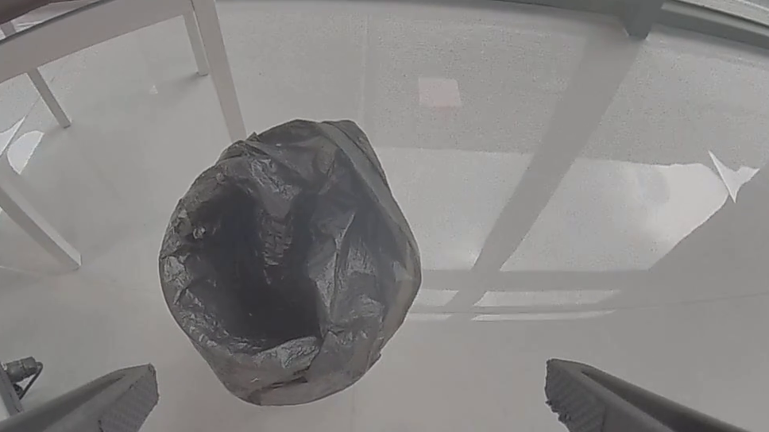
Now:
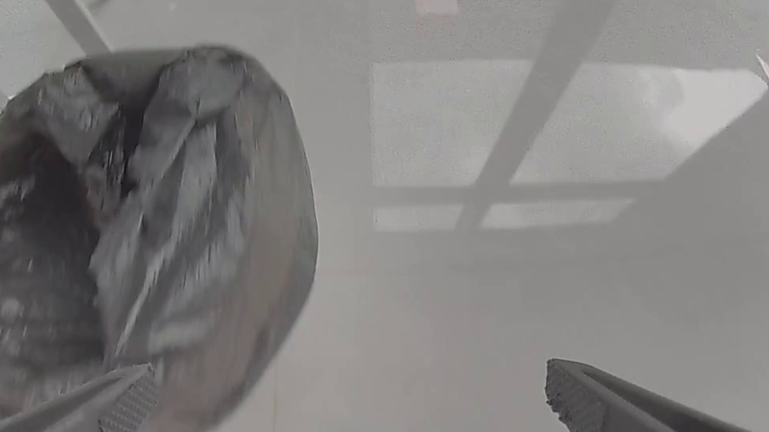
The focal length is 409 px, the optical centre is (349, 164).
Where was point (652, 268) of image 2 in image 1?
[623, 317]
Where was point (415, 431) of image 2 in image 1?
[457, 425]
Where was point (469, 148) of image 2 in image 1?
[493, 227]
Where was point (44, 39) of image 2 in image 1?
[141, 103]
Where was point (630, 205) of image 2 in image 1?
[607, 273]
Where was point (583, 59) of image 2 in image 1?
[576, 166]
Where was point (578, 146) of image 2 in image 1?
[570, 230]
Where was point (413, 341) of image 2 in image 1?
[455, 360]
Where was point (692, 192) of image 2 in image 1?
[654, 265]
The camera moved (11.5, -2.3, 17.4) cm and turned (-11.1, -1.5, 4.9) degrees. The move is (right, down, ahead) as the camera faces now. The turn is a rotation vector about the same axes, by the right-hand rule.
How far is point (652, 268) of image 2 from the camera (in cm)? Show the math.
Same point in image 1: (623, 317)
Lens distortion: too large to triangulate
Depth ≈ 38.9 cm
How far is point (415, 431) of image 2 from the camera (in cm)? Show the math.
Same point in image 1: (457, 425)
Lens distortion: too large to triangulate
Depth ≈ 34.1 cm
